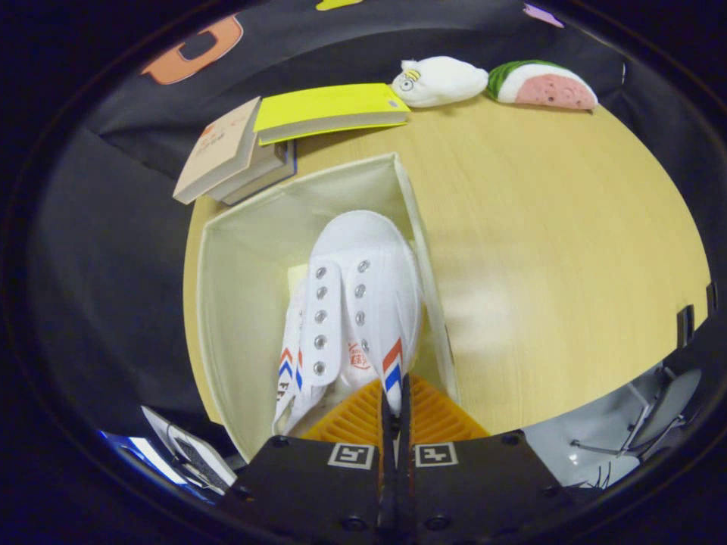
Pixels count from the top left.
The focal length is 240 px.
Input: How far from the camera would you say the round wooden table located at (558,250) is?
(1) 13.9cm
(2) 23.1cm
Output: (2)
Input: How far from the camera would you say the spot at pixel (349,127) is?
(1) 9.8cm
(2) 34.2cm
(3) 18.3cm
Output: (2)
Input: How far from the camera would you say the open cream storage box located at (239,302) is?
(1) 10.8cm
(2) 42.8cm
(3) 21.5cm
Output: (3)
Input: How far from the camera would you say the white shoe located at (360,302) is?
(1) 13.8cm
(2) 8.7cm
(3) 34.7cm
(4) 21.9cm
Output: (1)
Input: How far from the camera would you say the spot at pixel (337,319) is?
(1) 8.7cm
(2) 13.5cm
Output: (2)
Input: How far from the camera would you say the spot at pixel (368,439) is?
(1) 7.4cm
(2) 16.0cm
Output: (1)
